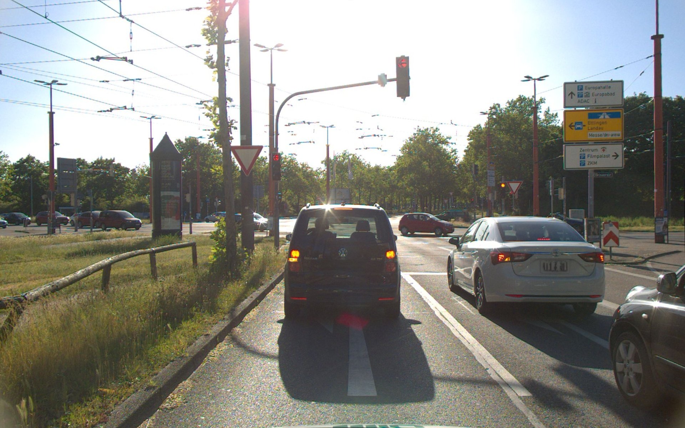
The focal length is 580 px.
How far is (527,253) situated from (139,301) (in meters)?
5.48

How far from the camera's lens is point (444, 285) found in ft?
41.0

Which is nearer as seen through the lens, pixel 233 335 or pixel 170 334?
pixel 170 334

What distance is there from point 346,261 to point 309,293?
0.65 metres

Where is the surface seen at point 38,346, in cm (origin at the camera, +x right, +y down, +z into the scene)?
(-259, 109, 482)

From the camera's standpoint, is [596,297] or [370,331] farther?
[596,297]

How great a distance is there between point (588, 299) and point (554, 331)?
3.00ft

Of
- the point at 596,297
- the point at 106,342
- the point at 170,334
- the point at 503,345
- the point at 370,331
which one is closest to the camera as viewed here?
the point at 106,342

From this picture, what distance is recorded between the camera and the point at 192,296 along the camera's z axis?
27.7ft

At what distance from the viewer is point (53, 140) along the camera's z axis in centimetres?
5021

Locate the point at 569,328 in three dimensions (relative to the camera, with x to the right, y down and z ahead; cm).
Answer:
(298, 151, 775)

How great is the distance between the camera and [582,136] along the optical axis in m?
22.4

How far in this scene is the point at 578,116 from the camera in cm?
2241

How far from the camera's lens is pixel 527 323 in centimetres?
818

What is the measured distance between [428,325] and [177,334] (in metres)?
3.36

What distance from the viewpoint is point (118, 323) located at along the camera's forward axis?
664 cm

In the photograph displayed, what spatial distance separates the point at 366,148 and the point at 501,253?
29000 millimetres

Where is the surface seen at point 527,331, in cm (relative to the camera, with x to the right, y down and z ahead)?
(237, 152, 759)

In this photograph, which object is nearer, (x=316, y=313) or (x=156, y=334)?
(x=156, y=334)

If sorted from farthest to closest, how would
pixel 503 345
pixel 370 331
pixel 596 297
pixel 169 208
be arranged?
pixel 169 208
pixel 596 297
pixel 370 331
pixel 503 345

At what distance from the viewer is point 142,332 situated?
20.1 feet

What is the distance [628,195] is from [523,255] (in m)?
66.2

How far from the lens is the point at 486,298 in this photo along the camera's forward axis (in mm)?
8865
